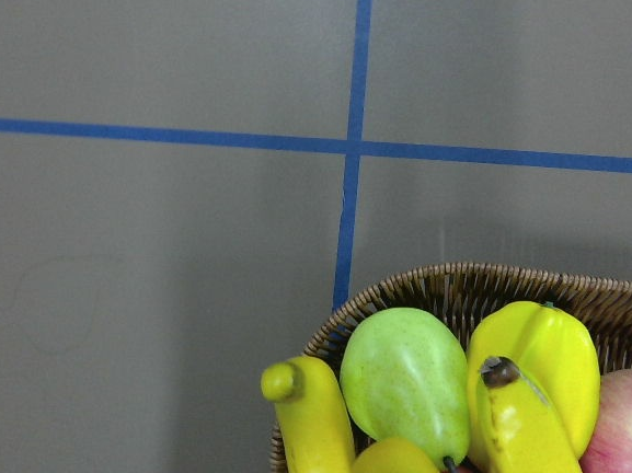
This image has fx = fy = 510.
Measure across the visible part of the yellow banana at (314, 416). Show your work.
Real size: about 3.6 cm
Edge pixels: (280, 428), (345, 407)
Size in pixels = sqrt((345 - 280)^2 + (428 - 407)^2) = 68 px
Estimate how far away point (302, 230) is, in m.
0.347
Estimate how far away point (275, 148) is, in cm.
35.2
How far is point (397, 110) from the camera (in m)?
0.347
